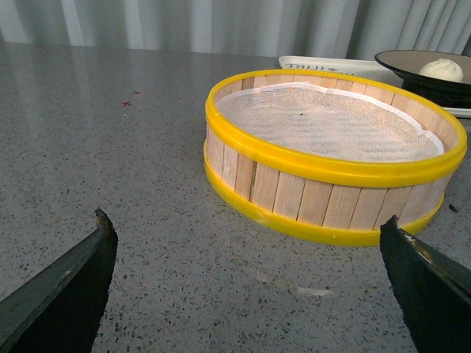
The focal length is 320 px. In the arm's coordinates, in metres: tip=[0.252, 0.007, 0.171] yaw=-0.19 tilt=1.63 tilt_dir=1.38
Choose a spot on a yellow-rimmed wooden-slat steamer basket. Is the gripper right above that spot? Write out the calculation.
Yellow-rimmed wooden-slat steamer basket: pixel (336, 164)
Spot straight below the gripper: below the picture
Gap right in the picture: about 0.066 m
Gap up in the picture: about 0.093 m
Picture right, in the arm's axes = (cos(yaw), sin(yaw)) = (cos(-0.19), sin(-0.19)) = (0.982, -0.189)
Picture up, in the arm's axes = (-sin(yaw), cos(yaw)) = (0.189, 0.982)
Move = gap right * picture right + gap up * picture up = 0.066 * (0.982, -0.189) + 0.093 * (0.189, 0.982) = (0.082, 0.079) m
Goal = tip + move = (0.252, 0.007) + (0.082, 0.079) = (0.334, 0.086) m
Distance to move = sqrt(0.082^2 + 0.079^2) = 0.114 m
Lined up (within 0.02 m)? 0.114 >= 0.02, so no
